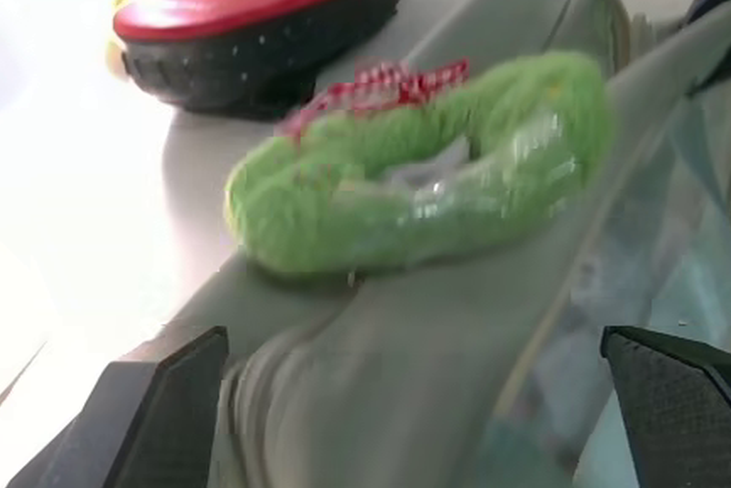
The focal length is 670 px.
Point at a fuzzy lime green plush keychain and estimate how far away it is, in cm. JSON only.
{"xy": [323, 201], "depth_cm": 17.4}
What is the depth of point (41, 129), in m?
0.528
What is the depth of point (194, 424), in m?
0.085
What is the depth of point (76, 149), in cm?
49.6
